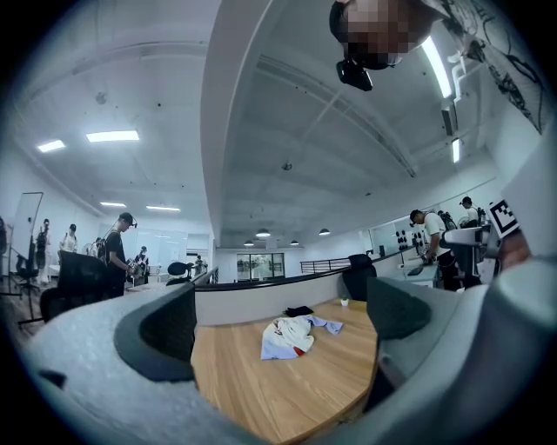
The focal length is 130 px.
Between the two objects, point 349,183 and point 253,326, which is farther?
point 349,183

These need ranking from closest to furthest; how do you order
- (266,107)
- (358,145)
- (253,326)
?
(253,326)
(266,107)
(358,145)

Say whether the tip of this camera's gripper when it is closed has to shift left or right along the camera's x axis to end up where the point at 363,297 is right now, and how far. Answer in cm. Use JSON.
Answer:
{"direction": "right", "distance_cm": 80.6}

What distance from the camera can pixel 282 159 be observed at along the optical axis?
10.566 ft

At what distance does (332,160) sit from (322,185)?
3.913 feet

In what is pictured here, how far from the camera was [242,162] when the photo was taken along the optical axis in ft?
10.468

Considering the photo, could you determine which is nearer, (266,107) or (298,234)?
(266,107)

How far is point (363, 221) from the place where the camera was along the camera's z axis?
5.344 m

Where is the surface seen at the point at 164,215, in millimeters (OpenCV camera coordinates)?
(-4900, -162, 4317)

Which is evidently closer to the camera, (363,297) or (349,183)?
(363,297)

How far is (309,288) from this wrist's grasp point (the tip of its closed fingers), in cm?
114.0

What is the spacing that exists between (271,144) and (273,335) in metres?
3.205

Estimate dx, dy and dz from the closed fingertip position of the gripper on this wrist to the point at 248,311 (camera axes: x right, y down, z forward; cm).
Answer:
(-25.6, 60.7, 69.6)

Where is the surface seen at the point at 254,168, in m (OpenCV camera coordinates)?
(-0.788, -1.401, 3.431)

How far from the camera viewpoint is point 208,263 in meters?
4.583

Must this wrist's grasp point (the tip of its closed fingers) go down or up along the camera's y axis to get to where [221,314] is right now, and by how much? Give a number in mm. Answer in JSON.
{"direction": "down", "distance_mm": 590}

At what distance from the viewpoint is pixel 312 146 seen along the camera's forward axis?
9.356 feet

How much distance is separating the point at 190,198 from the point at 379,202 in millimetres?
7575

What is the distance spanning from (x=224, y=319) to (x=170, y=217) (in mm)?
5596

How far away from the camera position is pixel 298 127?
2.358 metres

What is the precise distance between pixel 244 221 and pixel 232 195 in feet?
6.312

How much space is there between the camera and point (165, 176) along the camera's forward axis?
123.91 inches

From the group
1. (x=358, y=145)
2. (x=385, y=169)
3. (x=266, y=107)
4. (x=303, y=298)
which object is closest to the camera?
(x=303, y=298)

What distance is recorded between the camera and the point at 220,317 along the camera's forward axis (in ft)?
2.339

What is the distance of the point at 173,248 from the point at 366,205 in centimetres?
800.7

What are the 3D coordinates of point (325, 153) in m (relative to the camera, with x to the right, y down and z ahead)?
(1.061, -1.677, 3.065)

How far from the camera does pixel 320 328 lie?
61.0 centimetres
